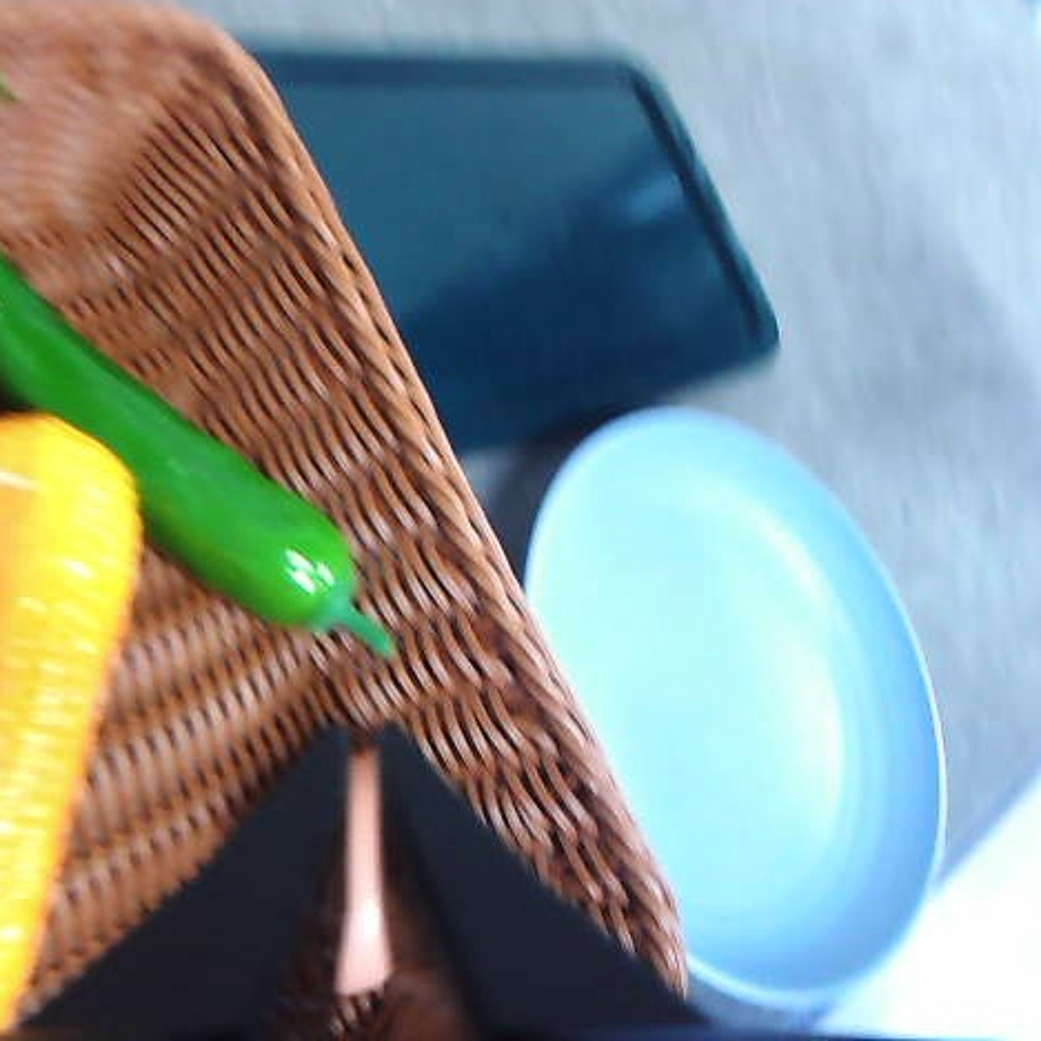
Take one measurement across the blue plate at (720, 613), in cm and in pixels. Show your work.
Actual size ≈ 20.9 cm
Edges: (632, 415), (876, 965)
Apparent size = √((876 − 632)² + (965 − 415)²) = 602 px
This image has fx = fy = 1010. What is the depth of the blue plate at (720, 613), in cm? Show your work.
Depth = focal length × actual size / apparent size = 1010 × 20.9 / 602 = 35.1 cm
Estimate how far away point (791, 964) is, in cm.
33.1
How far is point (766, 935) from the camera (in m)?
0.339
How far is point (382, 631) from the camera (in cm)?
25.9
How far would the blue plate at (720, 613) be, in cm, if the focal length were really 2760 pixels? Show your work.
Depth = focal length × actual size / apparent size = 2760 × 20.9 / 602 = 95.8 cm
